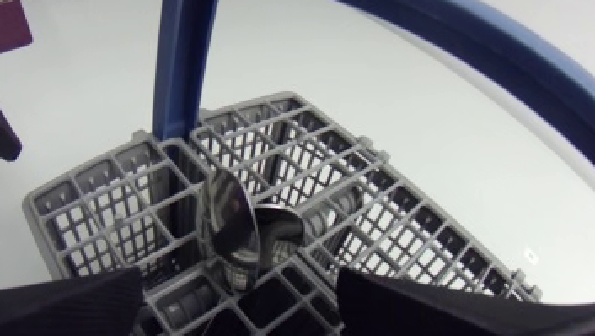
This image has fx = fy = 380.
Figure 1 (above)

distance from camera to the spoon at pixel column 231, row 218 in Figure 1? 0.112 meters
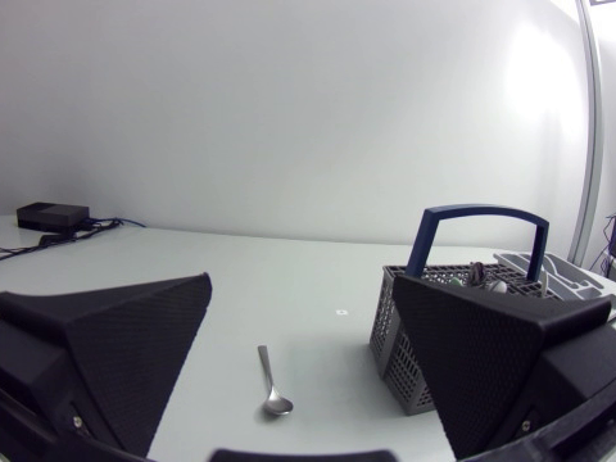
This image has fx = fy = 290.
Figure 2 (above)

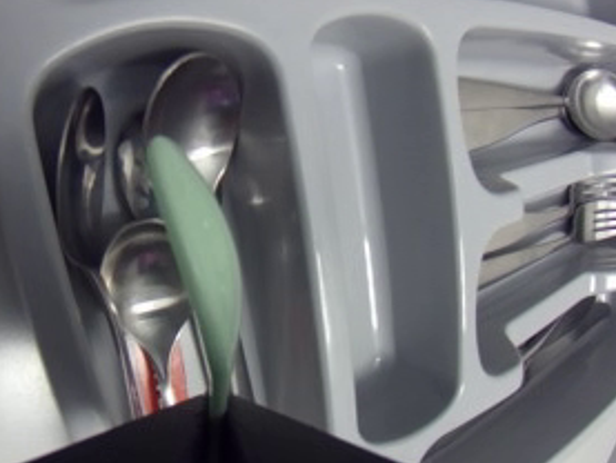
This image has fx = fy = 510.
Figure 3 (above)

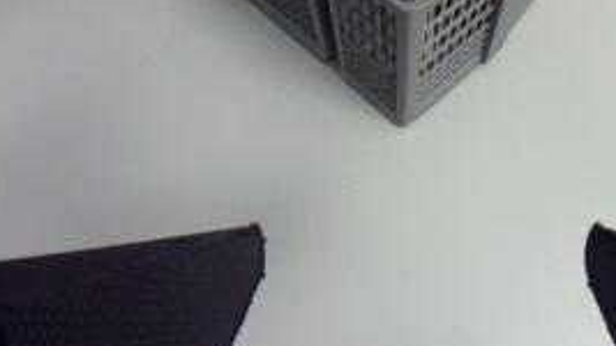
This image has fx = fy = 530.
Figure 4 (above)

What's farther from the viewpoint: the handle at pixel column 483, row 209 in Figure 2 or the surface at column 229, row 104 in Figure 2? the surface at column 229, row 104 in Figure 2
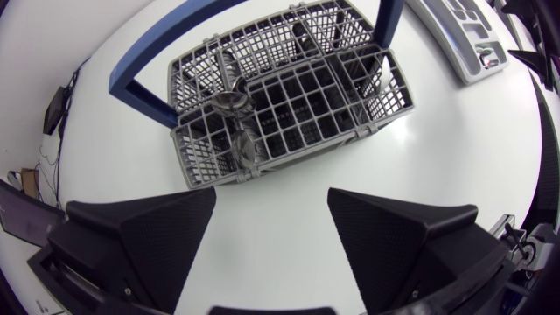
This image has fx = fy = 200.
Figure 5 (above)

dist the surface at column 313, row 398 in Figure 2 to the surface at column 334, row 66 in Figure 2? 0.756 meters
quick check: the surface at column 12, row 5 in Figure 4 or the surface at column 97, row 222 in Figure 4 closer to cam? the surface at column 97, row 222 in Figure 4
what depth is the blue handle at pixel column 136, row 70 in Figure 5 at 0.089 meters
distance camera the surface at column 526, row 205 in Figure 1 0.392 meters
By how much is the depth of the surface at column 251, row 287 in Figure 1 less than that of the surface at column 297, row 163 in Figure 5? 0.142 meters
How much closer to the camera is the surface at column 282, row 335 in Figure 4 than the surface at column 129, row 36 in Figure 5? 0.144 meters
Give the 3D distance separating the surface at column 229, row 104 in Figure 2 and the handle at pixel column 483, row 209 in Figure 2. 0.660 meters
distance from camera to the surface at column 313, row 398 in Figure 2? 0.278 meters
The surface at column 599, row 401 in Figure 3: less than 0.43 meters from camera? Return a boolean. true
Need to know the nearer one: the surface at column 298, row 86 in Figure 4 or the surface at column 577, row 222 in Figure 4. the surface at column 577, row 222 in Figure 4
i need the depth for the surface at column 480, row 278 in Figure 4 0.257 meters
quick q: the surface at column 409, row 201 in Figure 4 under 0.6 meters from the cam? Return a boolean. true
